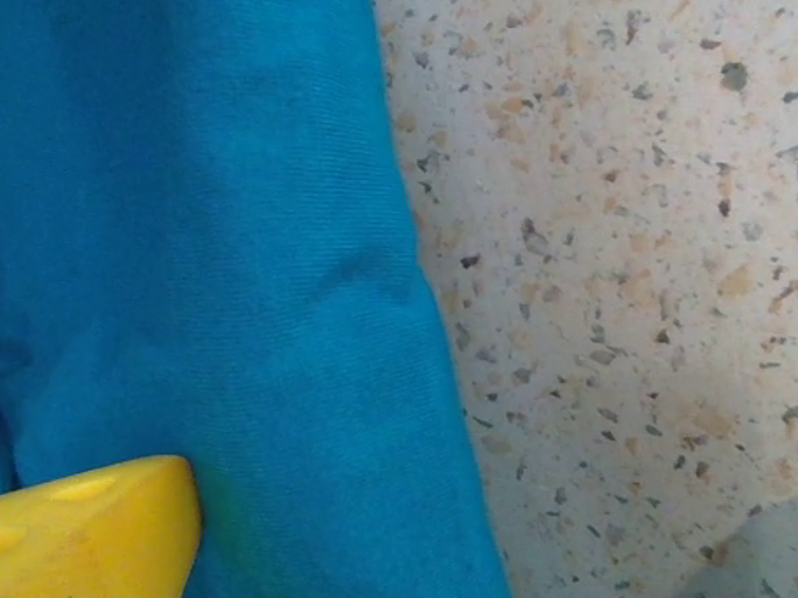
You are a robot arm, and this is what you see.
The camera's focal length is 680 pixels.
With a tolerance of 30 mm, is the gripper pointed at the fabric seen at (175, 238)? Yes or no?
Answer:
No.
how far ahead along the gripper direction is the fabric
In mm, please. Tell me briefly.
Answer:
The fabric: 18 mm.
